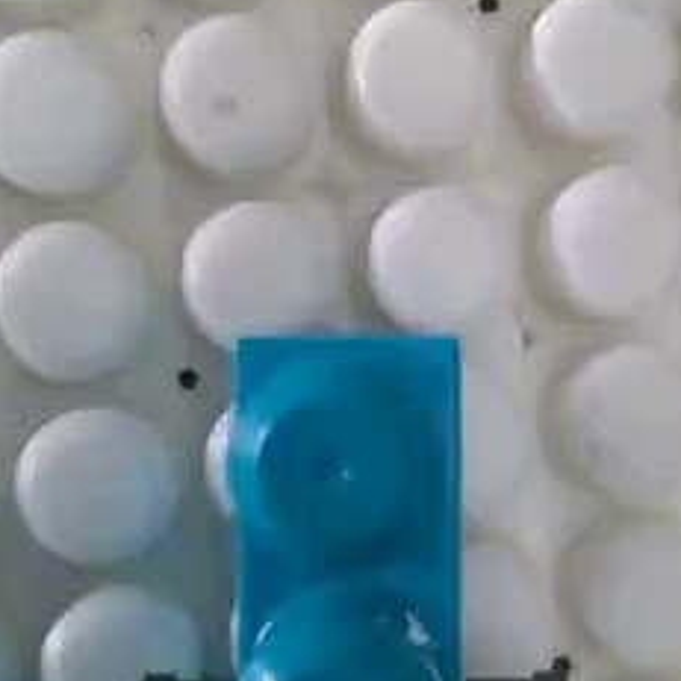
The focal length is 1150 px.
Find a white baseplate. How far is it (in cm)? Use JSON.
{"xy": [69, 22], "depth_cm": 19.2}
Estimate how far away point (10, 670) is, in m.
0.193
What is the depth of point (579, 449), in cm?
20.2
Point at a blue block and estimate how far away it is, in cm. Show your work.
Pixel: (343, 437)
Edge pixels: (236, 584), (457, 579)
Size in the image = √((457 - 236)² + (584 - 579)²) = 221 px
Real size ≈ 2.6 cm
Distance from the camera = focal length × real size / size in the image = 1150 × 2.6 / 221 = 13.5 cm
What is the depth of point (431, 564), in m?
0.136
